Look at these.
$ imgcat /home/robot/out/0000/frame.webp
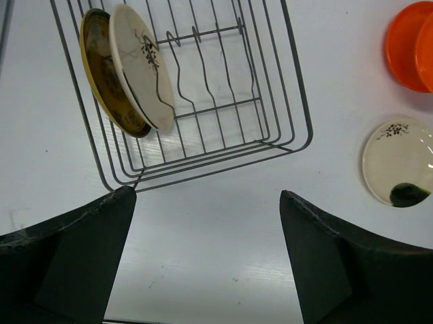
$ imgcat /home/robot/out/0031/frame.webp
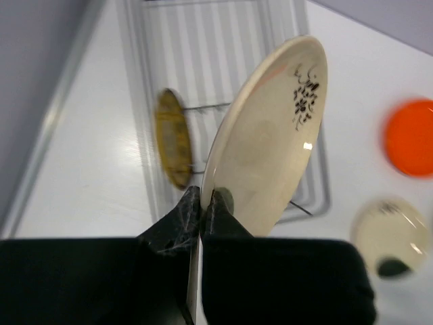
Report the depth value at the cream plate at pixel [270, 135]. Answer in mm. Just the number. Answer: 198
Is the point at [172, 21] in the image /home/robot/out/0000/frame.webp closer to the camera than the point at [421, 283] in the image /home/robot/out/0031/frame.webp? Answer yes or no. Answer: Yes
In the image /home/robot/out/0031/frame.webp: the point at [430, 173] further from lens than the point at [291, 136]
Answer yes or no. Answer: Yes
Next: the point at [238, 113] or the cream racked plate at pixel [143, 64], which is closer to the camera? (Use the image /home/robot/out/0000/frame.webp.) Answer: cream racked plate at pixel [143, 64]
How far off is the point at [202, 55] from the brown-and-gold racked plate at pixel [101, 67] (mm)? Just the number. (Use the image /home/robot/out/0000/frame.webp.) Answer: 171
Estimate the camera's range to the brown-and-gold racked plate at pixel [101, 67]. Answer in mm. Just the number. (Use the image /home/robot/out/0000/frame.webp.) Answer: 286
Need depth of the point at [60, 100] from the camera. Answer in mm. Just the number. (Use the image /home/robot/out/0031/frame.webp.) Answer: 443
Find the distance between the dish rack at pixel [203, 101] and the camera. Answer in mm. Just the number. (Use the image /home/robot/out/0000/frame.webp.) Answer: 412
